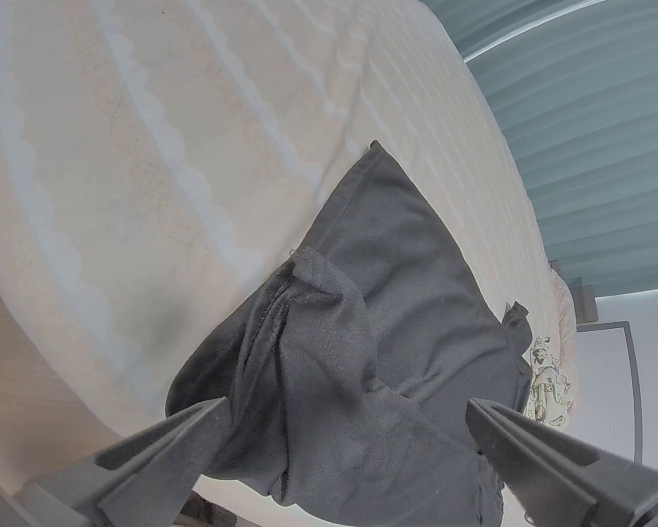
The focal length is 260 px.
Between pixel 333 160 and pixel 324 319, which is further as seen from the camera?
pixel 333 160

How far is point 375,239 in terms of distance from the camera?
8.06 inches

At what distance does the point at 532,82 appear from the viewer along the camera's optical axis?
956mm

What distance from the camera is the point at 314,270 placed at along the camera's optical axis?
0.147m

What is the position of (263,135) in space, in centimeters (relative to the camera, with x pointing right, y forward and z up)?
(-4.7, 17.1, 9.0)

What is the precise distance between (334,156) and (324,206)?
5.1cm

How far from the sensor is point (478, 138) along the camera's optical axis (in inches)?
22.99

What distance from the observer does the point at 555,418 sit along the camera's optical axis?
1.481 ft

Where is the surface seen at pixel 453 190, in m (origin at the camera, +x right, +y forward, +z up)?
(0.189, 0.366, 0.115)

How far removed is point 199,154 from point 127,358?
11.7cm

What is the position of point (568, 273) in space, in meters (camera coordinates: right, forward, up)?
(1.709, 1.409, -0.048)

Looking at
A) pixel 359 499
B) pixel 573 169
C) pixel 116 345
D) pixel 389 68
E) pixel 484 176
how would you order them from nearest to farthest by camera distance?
pixel 116 345 < pixel 359 499 < pixel 389 68 < pixel 484 176 < pixel 573 169

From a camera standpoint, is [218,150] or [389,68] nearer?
[218,150]

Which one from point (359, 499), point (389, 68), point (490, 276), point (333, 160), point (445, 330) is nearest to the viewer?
point (359, 499)

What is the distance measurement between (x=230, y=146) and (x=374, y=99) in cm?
20.8

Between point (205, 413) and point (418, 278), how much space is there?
0.210 m

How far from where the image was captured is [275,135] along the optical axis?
17.8cm

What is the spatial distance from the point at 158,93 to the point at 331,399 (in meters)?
0.212

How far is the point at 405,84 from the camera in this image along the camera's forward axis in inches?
13.94

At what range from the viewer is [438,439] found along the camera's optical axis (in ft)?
0.686

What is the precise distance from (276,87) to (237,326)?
0.185 meters

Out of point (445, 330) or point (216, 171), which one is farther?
point (445, 330)

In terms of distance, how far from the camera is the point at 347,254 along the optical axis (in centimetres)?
18.2
